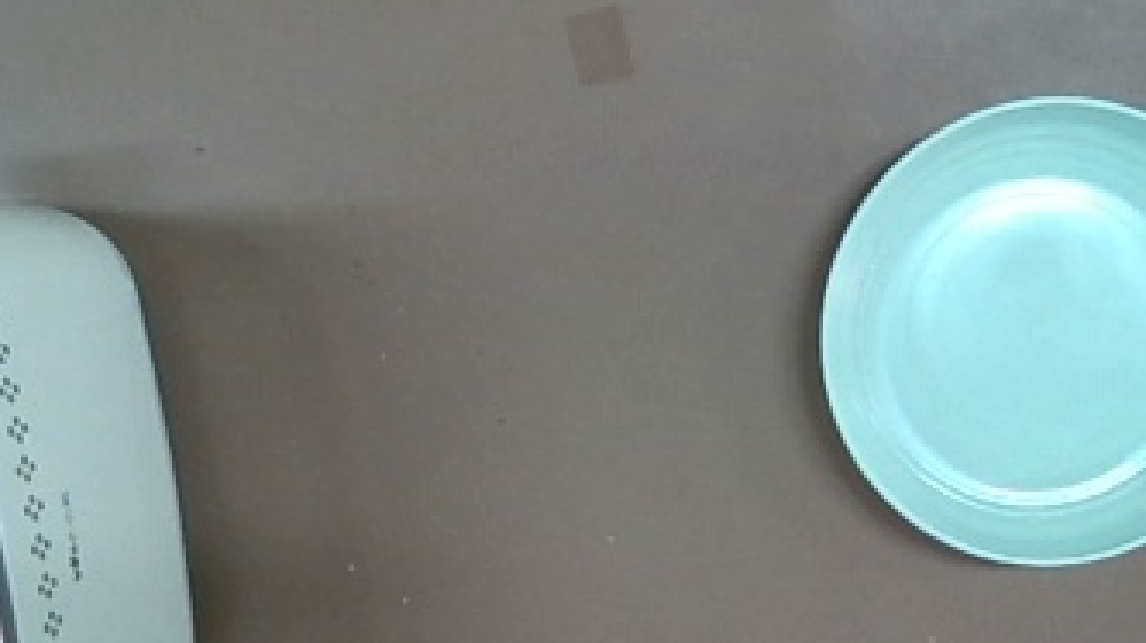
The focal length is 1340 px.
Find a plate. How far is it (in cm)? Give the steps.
Position in the image: (1051, 328)
Edges: (1051, 97), (1051, 565)
Apparent size = 565 − 97 = 468 px
Actual size ≈ 19.9 cm
Distance from the camera = focal length × actual size / apparent size = 1340 × 19.9 / 468 = 57.0 cm
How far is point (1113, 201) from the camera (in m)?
0.571
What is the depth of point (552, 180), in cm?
57.2
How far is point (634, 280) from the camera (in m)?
0.578
